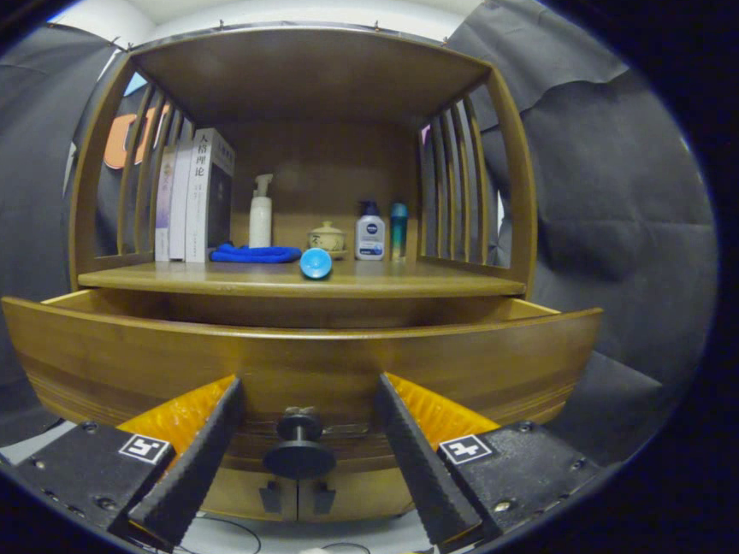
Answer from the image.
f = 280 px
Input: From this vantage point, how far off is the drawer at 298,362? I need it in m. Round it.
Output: 0.14 metres
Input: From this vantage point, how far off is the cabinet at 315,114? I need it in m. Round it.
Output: 0.50 metres
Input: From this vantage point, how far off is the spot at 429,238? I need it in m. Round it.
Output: 0.60 metres
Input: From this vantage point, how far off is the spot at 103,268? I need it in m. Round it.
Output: 0.22 metres
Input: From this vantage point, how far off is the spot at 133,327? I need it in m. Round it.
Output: 0.11 metres
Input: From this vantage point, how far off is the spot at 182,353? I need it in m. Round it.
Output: 0.12 metres
